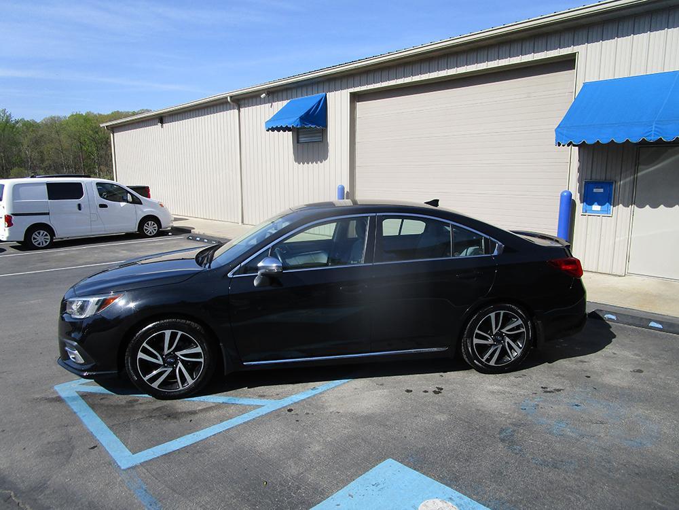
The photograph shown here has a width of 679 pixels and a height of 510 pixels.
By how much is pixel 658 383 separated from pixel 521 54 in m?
6.69

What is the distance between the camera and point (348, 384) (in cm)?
445

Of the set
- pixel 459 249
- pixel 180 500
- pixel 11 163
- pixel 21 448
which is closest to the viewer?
pixel 180 500

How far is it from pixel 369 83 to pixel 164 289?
369 inches

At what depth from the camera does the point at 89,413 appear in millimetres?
3953

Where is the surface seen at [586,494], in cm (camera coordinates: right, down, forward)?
(143, 138, 288)

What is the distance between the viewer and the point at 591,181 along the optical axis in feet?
28.1

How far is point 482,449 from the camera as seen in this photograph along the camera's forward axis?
3365 mm

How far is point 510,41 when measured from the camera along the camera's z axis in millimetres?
9227

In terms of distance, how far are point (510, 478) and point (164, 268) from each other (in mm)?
3237

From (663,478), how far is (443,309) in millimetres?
1969

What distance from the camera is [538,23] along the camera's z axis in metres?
8.51

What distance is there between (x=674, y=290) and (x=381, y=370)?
548cm

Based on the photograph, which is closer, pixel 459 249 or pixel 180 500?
pixel 180 500

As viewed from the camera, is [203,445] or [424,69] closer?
[203,445]

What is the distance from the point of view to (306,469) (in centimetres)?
316

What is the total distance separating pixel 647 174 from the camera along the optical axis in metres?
8.07

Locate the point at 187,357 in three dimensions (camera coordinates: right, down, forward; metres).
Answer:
(-1.26, 0.85, 4.12)

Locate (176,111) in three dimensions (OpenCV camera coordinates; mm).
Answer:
(-6466, -5660, 19703)

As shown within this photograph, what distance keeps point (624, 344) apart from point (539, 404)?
216cm

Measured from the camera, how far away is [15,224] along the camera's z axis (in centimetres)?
1230

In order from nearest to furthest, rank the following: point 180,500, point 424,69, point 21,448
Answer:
point 180,500 < point 21,448 < point 424,69

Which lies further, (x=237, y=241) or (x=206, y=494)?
(x=237, y=241)
